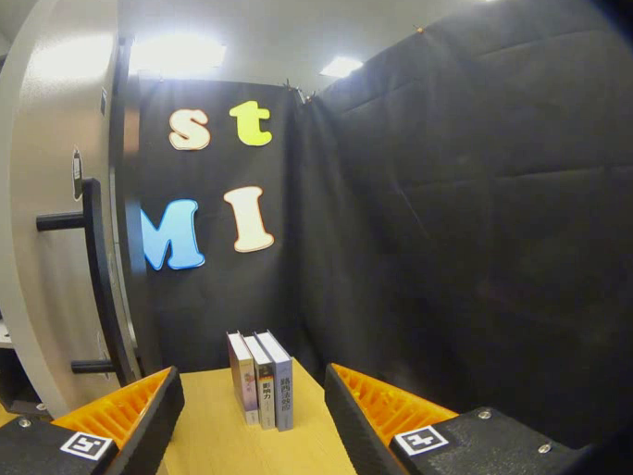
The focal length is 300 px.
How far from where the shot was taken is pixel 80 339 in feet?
0.451

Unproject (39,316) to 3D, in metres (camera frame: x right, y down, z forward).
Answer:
(-0.119, 0.041, 0.083)

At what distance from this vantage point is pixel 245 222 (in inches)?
46.00

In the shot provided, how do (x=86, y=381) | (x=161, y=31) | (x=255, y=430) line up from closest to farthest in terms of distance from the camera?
(x=86, y=381), (x=255, y=430), (x=161, y=31)

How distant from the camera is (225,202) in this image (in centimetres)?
115.4

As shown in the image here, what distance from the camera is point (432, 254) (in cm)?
80.7

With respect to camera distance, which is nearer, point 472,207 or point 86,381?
point 86,381

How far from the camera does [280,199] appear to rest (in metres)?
1.257

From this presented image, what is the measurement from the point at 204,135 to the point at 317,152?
514 mm

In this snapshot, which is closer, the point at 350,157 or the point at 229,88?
the point at 350,157

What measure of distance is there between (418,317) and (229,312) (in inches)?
26.86

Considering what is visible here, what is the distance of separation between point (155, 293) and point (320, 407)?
2.359 ft

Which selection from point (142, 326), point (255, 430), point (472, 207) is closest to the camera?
point (142, 326)

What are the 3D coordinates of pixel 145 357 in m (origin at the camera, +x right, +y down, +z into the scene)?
(-0.286, 0.245, 0.413)

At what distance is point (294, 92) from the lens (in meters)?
1.441

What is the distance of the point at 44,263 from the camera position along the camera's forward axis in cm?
10.1

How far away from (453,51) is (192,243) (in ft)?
3.916

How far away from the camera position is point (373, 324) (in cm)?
96.2

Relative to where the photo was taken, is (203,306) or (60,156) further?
(203,306)

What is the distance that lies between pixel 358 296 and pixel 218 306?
51.8 centimetres

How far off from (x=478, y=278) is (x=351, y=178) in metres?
0.612

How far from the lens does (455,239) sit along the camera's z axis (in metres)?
0.744

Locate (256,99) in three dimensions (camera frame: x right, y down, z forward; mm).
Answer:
(-270, -805, 1342)
